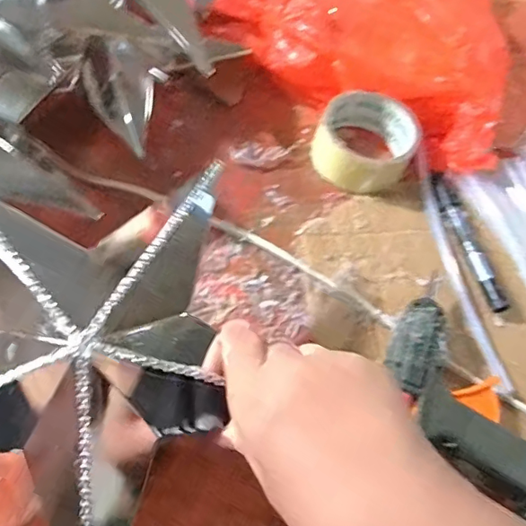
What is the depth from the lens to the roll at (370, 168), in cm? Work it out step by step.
Opposite edges: (311, 142), (420, 142)
Physical size across the view ≈ 9.7 cm
Size in the image = 420 - 311 = 109 px
Focal length ≈ 520 px
Depth = focal length · physical size / size in the image = 520 · 9.7 / 109 = 46.3 cm
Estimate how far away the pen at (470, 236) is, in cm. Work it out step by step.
Opposite edges: (433, 173), (504, 312)
Physical size across the view ≈ 13.0 cm
Size in the image = √((504 - 433)² + (312 - 173)²) = 156 px
Depth = focal length · physical size / size in the image = 520 · 13.0 / 156 = 43.3 cm
